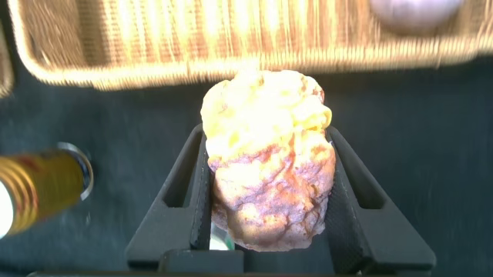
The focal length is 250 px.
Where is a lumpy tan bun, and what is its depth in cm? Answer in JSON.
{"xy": [265, 177], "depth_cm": 8.5}
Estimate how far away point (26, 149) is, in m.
0.276
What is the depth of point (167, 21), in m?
0.243
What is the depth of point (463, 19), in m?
0.214
